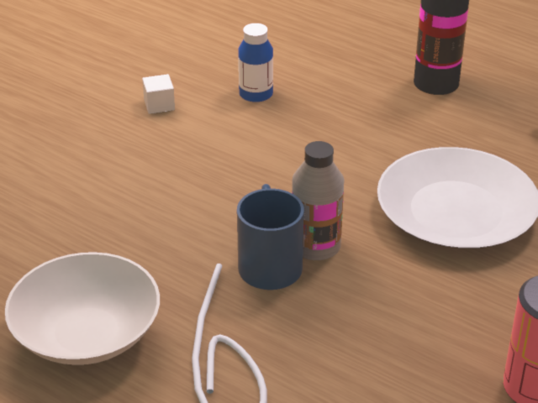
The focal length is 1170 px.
Does the gap between the lens and the plate seen at x=458, y=197 exceed 7 feet? Reply YES or NO.
NO

i need the depth for the mug seen at x=270, y=247
Report lengths in feet.
The depth is 4 feet.

Compute the depth of the bottle seen at x=320, y=201 in camera coordinates. Report lengths in feet.
The bottle seen at x=320, y=201 sits about 4 feet away.

Less than 3 feet between the lens and the surface at x=355, y=159? Reply YES or NO.
NO

depth of the surface at x=39, y=353
Report lengths in feet.
Depth: 4 feet.

Pick the farther one: the surface at x=424, y=200 or the surface at x=245, y=23.
The surface at x=245, y=23 is the farther one.

Depth reading at the surface at x=144, y=290, in feet?
About 4 feet.

Distance between the plate seen at x=458, y=197 and the mug seen at x=270, y=247 please
Report lengths in feet.
It comes to 1 foot.

